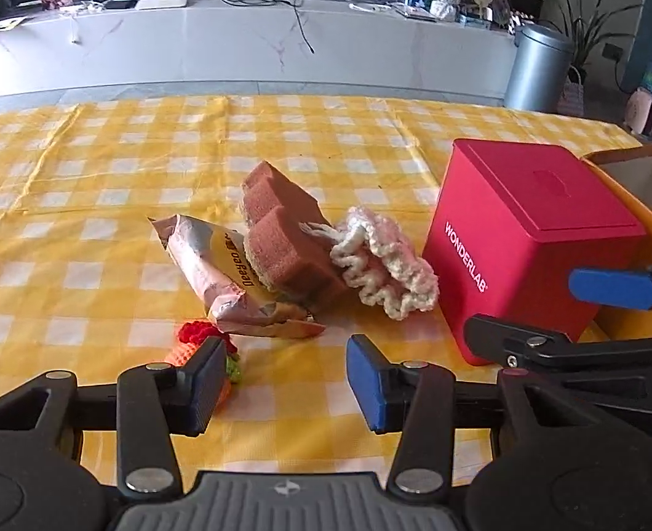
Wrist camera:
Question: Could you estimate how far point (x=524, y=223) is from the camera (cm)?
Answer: 24.1

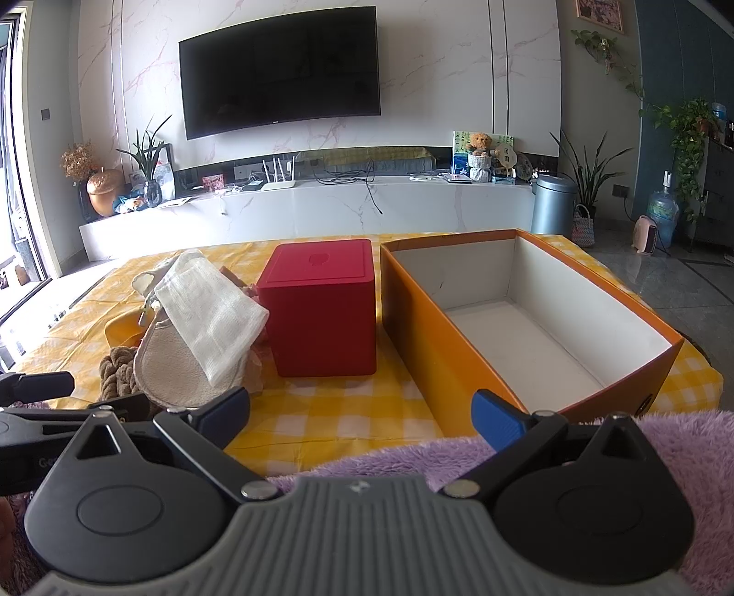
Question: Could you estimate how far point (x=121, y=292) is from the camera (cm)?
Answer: 57.6

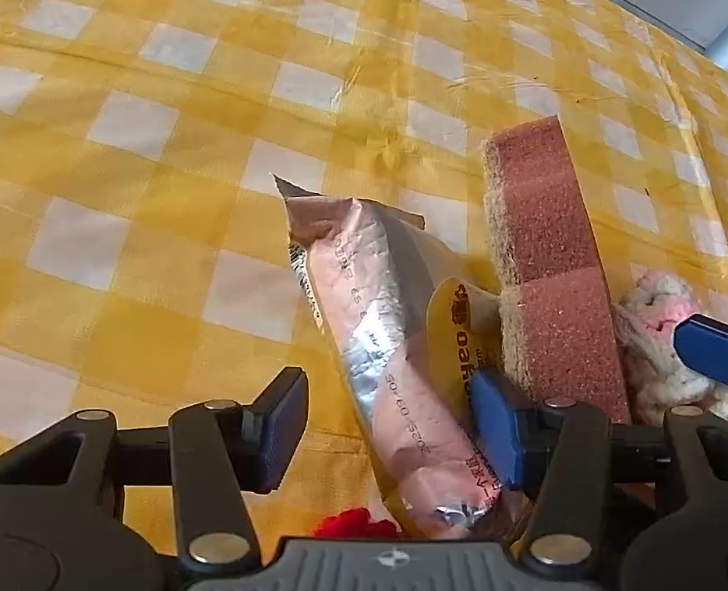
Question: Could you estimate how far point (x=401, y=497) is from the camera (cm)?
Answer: 13.9

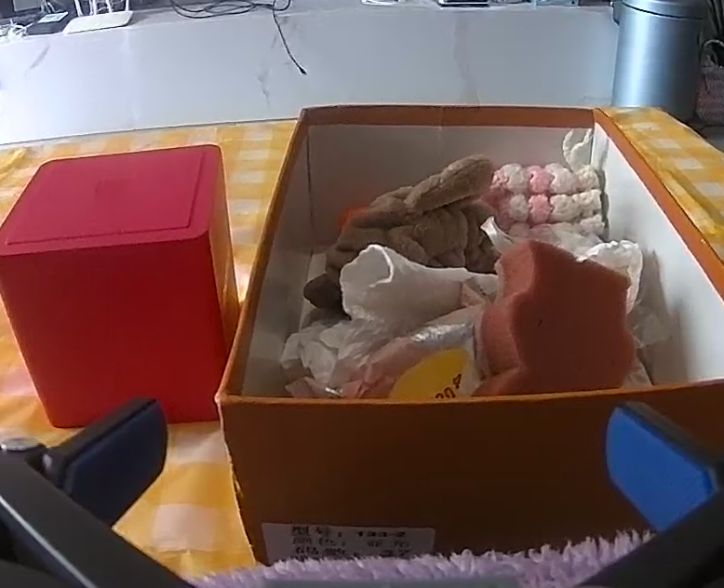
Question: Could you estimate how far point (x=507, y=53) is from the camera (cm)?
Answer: 177.7

